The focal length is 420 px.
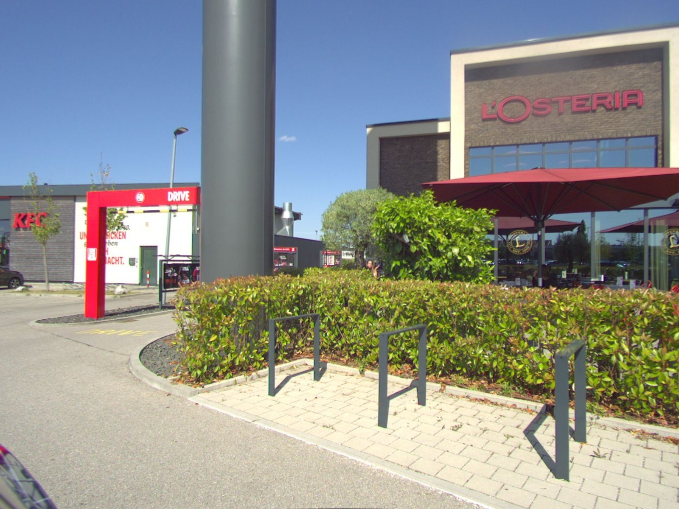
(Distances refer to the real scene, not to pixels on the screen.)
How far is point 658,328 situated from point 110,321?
36.7ft

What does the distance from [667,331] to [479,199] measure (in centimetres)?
672

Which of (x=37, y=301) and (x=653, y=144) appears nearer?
(x=653, y=144)

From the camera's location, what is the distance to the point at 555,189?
31.0 ft

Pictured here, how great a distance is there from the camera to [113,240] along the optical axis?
25.8 metres

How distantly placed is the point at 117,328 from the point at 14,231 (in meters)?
24.8

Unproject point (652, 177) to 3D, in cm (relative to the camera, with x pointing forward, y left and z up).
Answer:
(741, -551, 131)

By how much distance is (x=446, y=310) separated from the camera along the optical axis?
4.97 m

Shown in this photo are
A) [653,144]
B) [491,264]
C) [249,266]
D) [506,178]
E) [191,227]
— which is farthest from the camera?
[191,227]

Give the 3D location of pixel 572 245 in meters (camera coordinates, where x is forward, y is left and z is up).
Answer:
(20.08, -11.11, 0.43)

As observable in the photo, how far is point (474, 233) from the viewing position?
6392 mm

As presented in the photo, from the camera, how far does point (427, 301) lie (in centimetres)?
493

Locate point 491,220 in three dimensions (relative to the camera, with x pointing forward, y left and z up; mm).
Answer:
(6279, -2259, 495)

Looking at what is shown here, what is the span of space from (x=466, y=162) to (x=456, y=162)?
609 mm

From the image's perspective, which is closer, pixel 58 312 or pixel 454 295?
pixel 454 295

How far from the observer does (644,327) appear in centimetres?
374

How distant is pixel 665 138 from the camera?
48.7 feet

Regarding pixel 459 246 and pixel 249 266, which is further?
pixel 249 266

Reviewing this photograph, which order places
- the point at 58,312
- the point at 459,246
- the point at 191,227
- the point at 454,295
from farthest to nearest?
the point at 191,227 > the point at 58,312 > the point at 459,246 > the point at 454,295

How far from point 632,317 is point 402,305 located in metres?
2.31

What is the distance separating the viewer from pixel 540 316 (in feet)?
13.8

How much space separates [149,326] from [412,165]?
11931 mm

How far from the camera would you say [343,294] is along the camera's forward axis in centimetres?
582
